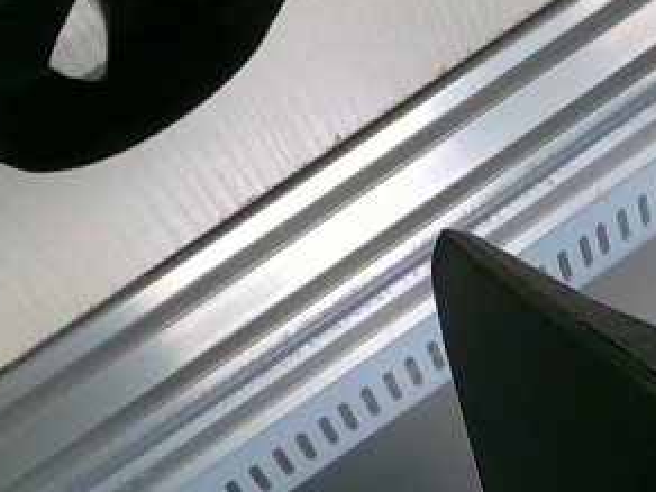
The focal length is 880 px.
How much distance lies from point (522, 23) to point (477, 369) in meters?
0.217

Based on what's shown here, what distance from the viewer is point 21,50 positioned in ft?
0.678

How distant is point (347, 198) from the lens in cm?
32.0

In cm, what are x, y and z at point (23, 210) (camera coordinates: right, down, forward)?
(-9.4, -1.1, 26.4)

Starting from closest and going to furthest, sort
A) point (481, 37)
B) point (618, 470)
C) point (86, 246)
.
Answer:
point (618, 470) → point (86, 246) → point (481, 37)

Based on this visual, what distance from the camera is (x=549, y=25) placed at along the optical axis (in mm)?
326

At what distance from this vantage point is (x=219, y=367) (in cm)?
33.0

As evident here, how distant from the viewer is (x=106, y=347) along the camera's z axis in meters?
0.302

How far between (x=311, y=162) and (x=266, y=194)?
0.019 m

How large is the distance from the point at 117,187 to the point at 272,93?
0.194 ft

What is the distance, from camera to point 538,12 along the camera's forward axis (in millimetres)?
323

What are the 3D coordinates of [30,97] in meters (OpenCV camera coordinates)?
(-0.081, -0.040, 0.229)

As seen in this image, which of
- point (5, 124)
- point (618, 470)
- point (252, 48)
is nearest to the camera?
point (618, 470)

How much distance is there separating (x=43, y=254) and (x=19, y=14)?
0.313 feet

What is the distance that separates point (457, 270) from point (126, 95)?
0.135 metres

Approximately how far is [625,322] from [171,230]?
0.203 m

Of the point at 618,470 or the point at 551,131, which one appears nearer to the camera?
the point at 618,470

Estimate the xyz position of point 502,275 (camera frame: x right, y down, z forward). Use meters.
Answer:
(0.023, 0.004, 0.127)

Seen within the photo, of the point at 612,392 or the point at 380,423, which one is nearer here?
the point at 612,392

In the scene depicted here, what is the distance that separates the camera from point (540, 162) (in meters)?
0.356

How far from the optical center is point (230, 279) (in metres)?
0.313

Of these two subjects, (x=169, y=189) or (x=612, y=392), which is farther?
(x=169, y=189)

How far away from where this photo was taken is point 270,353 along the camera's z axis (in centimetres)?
33.9
